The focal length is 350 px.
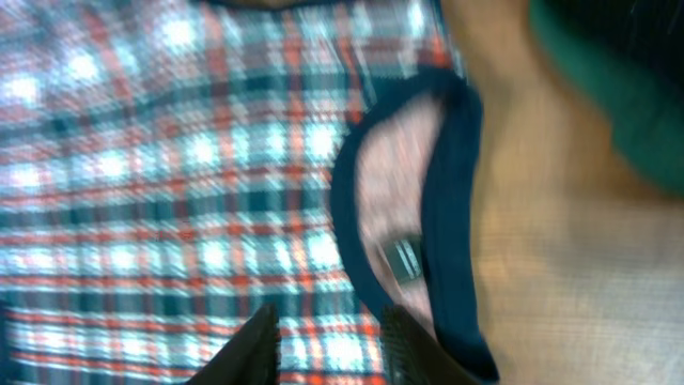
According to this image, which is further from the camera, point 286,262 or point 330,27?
point 286,262

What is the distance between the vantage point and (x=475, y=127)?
7.02 inches

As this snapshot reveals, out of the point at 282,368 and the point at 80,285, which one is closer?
the point at 282,368

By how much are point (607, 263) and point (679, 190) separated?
0.048 meters

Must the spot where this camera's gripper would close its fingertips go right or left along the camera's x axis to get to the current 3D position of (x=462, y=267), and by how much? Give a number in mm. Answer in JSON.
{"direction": "right", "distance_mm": 71}

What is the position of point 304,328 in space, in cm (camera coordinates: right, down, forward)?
(-2.3, 9.2, 23.2)

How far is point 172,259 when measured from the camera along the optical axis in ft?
0.843

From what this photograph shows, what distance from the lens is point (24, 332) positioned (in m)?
0.312

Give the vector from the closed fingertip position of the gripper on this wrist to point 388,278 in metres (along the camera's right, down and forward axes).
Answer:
(0.031, 0.019, 0.118)

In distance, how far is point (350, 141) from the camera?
0.210m

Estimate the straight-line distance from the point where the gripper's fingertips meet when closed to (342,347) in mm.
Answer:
146

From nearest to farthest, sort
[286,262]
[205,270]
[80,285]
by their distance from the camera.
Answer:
[286,262], [205,270], [80,285]

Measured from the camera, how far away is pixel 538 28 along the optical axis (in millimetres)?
177

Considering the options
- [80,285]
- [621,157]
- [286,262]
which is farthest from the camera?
[80,285]

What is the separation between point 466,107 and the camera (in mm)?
177

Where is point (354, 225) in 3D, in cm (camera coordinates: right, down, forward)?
(1.0, 2.1, 21.3)

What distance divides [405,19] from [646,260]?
17.8cm

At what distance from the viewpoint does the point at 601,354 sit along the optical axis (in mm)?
190

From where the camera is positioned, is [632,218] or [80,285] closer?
[632,218]

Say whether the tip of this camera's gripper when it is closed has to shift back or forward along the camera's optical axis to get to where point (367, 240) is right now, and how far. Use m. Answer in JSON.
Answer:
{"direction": "forward", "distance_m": 0.121}

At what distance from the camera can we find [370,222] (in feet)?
0.702

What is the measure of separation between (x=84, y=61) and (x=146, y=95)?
63 mm

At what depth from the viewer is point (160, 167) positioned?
9.86 inches

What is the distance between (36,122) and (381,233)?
29.3 centimetres

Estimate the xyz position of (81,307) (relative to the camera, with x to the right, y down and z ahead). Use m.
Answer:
(-0.217, 0.098, 0.289)

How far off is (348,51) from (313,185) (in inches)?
3.24

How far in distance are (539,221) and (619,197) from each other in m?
0.040
